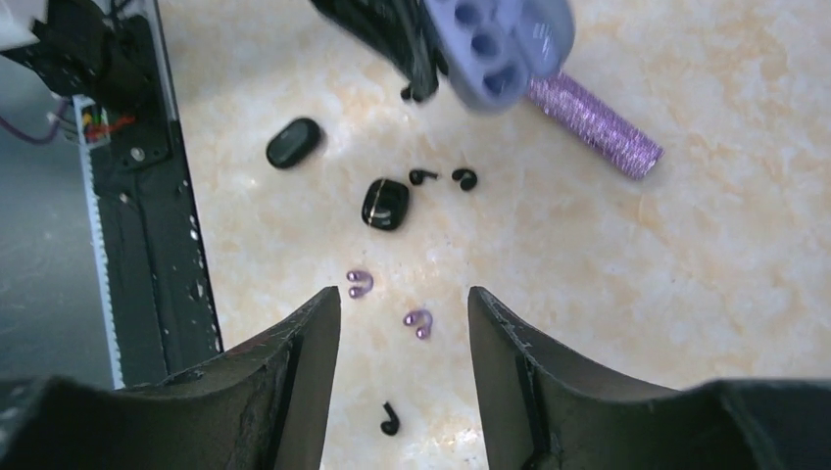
Operator: Quick check: fingertips to the lilac earbud at (x=419, y=315), along the approach axis, how far?
Robot: 0.137 meters
Operator: Quick check: fingertips to the lilac case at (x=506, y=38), along the approach axis, how far?
Robot: 0.089 meters
Operator: Quick check: fingertips to the purple glitter microphone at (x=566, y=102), along the approach axis, how far?
Robot: 0.277 meters
Operator: Quick check: fingertips to the black stemmed earbud at (x=463, y=175), along the approach axis, how far?
Robot: 0.252 meters
Operator: In this picture, the black stemmed earbud at (x=463, y=175) is left of the gripper or right?
Robot: right
Operator: To center the gripper on the purple glitter microphone, go left or right?
Robot: right
Operator: how far is the lilac earbud at (x=419, y=315) off the gripper centerline, left or right?
Robot: right: 0.008 meters
